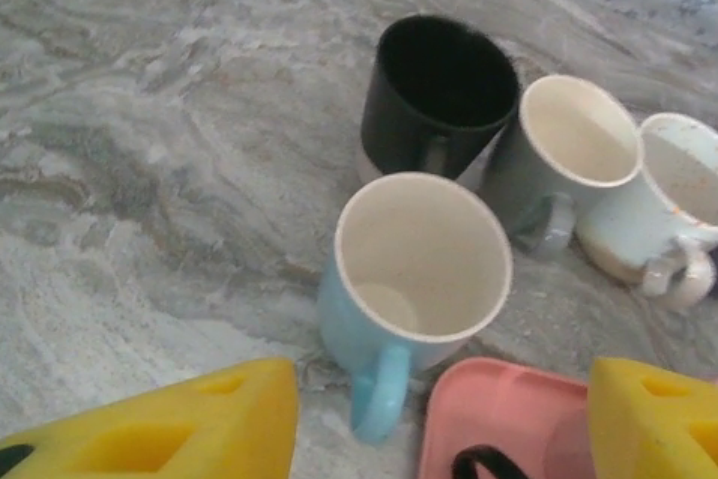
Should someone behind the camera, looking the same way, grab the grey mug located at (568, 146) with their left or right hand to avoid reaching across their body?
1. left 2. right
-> 2
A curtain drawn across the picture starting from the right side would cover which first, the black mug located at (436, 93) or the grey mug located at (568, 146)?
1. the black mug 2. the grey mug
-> 2
